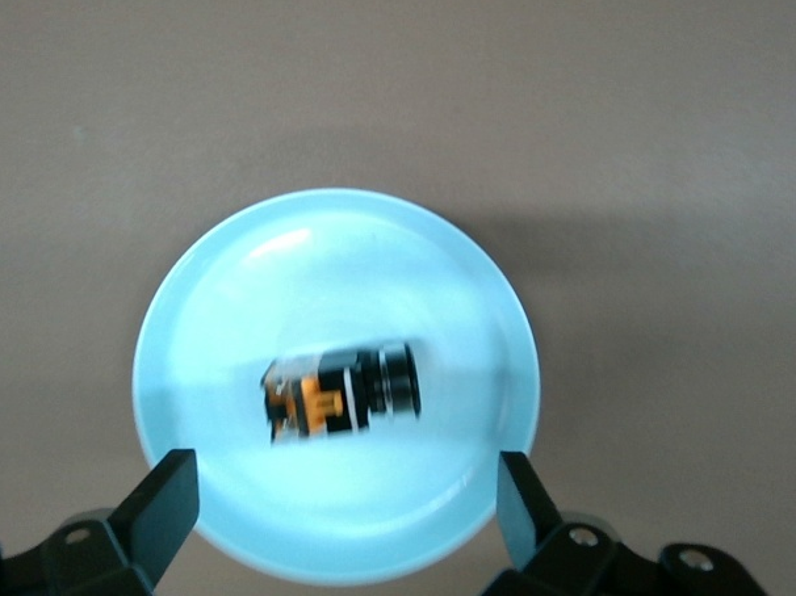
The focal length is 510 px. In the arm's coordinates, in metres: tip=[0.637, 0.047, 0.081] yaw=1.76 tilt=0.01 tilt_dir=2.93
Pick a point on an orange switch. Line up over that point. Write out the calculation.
Orange switch: pixel (343, 391)
Spot straight below the gripper: (355, 420)
Error right in the image ~ -0.005 m
Error up in the image ~ 0.012 m
Image right, in the arm's axes = (cos(yaw), sin(yaw)) = (cos(1.76), sin(1.76)) = (-0.188, 0.982)
Image up, in the arm's axes = (-sin(yaw), cos(yaw)) = (-0.982, -0.188)
Move = error right * image right + error up * image up = -0.005 * (-0.188, 0.982) + 0.012 * (-0.982, -0.188) = (-0.011, -0.007) m
Target = tip + move = (0.637, 0.047) + (-0.011, -0.007) = (0.626, 0.040) m
Distance to move = sqrt((-0.011)**2 + (-0.007)**2) = 0.013 m
Lined up already (within 0.02 m)? 0.013 < 0.02, so yes
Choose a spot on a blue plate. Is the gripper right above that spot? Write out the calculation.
Blue plate: pixel (338, 261)
Spot straight below the gripper: (355, 420)
Error right in the image ~ -0.007 m
Error up in the image ~ 0.068 m
Image right, in the arm's axes = (cos(yaw), sin(yaw)) = (cos(1.76), sin(1.76)) = (-0.188, 0.982)
Image up, in the arm's axes = (-sin(yaw), cos(yaw)) = (-0.982, -0.188)
Move = error right * image right + error up * image up = -0.007 * (-0.188, 0.982) + 0.068 * (-0.982, -0.188) = (-0.065, -0.020) m
Target = tip + move = (0.637, 0.047) + (-0.065, -0.020) = (0.572, 0.027) m
Distance to move = sqrt((-0.065)**2 + (-0.020)**2) = 0.068 m
Lined up (within 0.02 m)? 0.068 >= 0.02, so no
